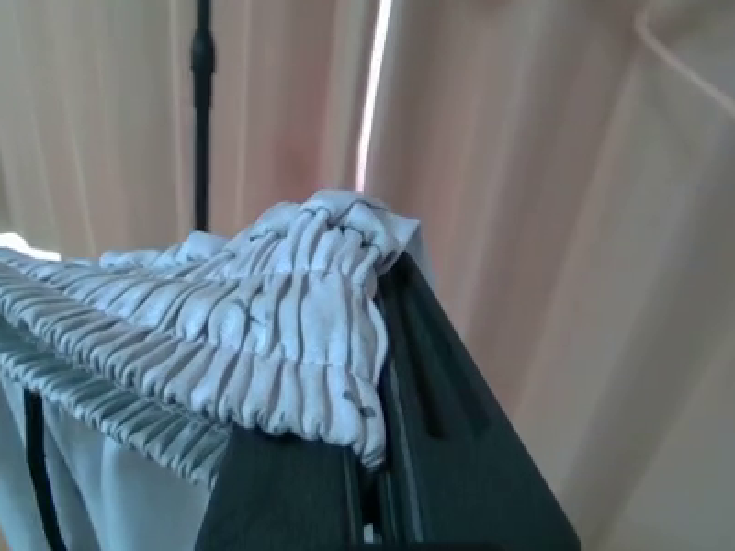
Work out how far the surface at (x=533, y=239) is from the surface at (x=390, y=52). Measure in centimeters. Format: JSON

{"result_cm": 29.0}

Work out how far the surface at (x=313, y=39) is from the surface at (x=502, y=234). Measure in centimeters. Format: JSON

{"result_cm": 37.6}

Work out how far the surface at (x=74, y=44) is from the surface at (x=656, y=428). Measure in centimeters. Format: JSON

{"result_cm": 113.9}

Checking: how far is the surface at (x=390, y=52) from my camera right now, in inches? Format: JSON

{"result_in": 28.9}

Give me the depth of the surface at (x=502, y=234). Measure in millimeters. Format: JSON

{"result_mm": 771}

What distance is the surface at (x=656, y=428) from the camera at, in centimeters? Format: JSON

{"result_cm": 80.2}

